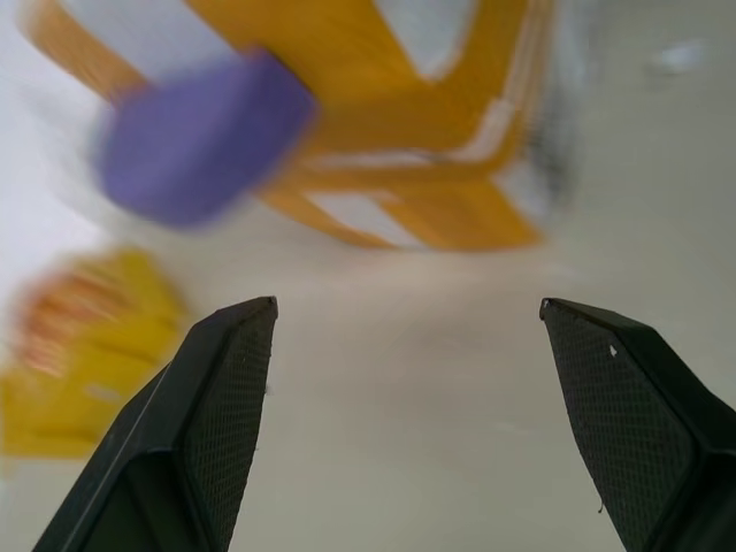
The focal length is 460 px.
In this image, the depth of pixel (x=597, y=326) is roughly 8.1 cm.
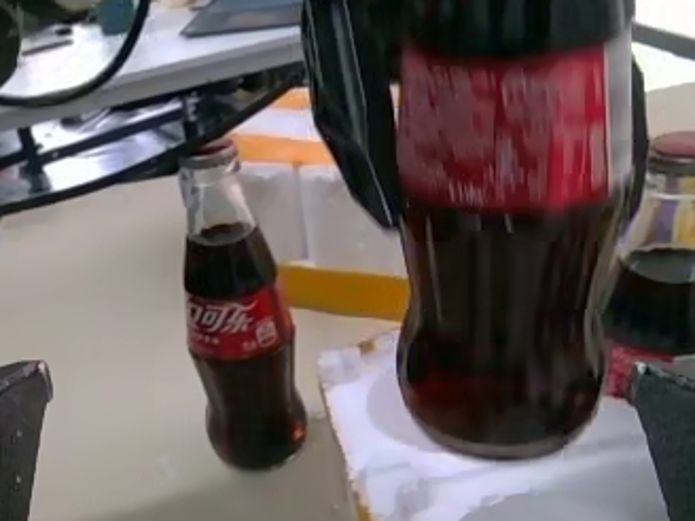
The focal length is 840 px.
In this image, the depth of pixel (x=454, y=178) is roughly 19.4 cm.
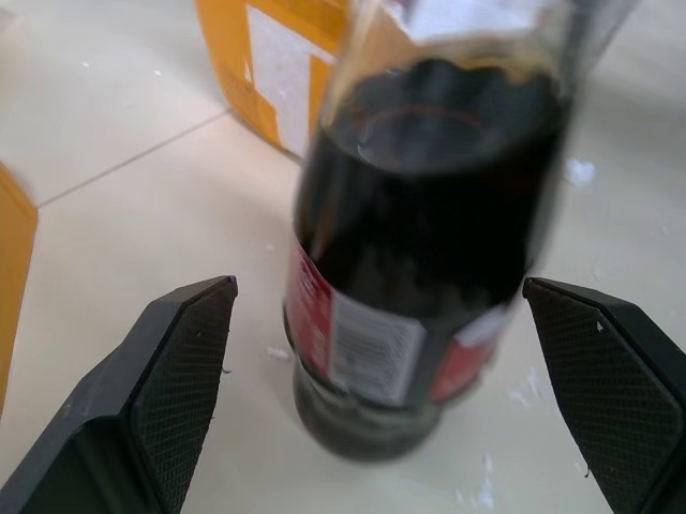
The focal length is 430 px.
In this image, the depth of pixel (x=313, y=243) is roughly 7.4 cm.
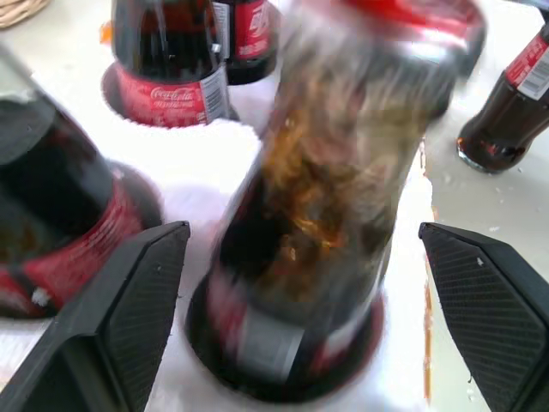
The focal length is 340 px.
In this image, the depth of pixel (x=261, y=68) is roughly 22.6 cm.
